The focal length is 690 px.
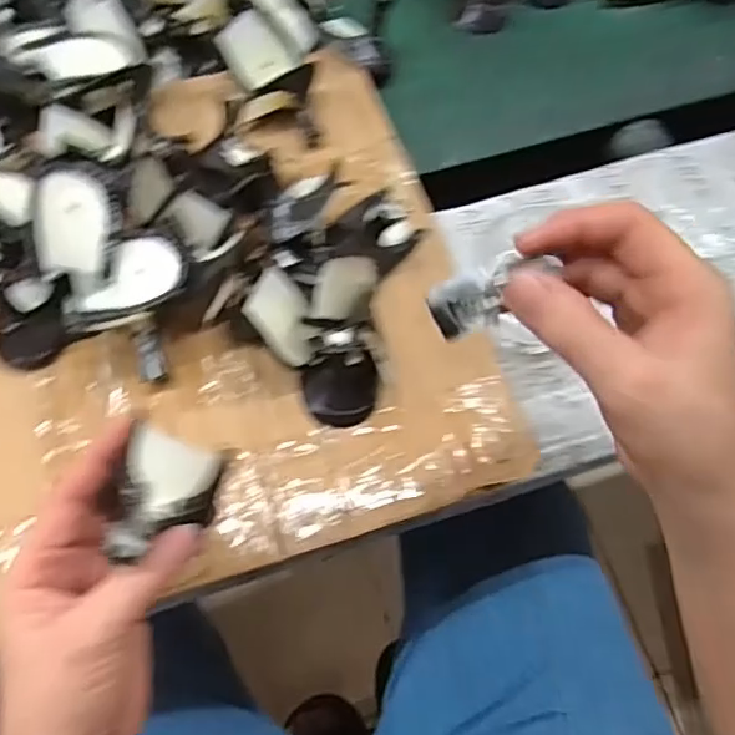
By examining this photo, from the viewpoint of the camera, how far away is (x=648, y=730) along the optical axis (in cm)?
49.3

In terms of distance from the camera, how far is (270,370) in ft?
1.423

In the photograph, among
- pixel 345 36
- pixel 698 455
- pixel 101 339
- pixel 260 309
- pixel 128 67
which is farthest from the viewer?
pixel 345 36

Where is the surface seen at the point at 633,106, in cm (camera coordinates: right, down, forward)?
(21.2, -20.9, 55.4)

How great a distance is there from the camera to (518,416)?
420mm

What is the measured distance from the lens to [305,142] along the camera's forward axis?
0.509 meters

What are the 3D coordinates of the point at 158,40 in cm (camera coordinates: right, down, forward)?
(-16.6, -26.1, 53.6)

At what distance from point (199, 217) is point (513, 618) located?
14.12 inches

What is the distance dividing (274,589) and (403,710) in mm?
784

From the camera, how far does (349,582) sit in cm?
123.0

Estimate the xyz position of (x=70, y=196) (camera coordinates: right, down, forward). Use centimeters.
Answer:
(-17.1, -9.9, 39.0)

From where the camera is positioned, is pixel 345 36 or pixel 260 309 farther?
pixel 345 36

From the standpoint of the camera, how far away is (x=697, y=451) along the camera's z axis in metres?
0.259

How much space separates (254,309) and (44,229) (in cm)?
12.5

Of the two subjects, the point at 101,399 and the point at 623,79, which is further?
the point at 623,79

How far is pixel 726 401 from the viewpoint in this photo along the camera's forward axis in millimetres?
263

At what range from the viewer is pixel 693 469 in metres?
0.261

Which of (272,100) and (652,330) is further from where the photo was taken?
(272,100)

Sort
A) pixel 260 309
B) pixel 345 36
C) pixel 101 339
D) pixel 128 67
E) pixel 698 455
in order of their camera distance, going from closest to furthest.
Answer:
pixel 698 455 < pixel 260 309 < pixel 101 339 < pixel 128 67 < pixel 345 36

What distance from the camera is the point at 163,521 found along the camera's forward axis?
0.299 meters

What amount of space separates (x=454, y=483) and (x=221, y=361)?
163 mm

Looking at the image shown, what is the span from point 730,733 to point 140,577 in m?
0.273

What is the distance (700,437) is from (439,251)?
25.0 cm
